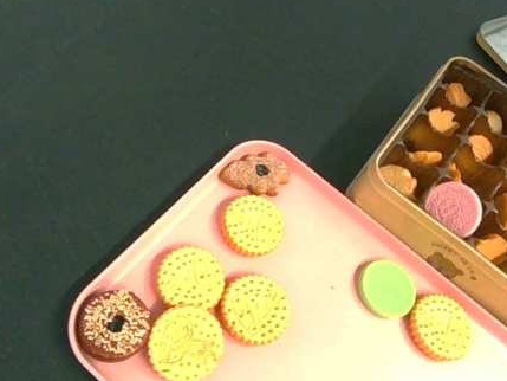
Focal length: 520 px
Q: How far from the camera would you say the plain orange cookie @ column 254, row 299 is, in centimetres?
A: Roughly 35.1 cm from the viewpoint.
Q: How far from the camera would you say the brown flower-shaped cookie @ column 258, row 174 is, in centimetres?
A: Roughly 40.3 cm from the viewpoint.
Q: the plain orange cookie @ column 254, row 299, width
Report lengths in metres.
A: Looks like 0.048 m.
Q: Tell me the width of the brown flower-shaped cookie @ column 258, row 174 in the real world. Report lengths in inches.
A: Just about 1.9 in.
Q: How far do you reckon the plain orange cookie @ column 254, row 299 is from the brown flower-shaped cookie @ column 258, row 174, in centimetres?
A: Estimated: 9.9 cm.
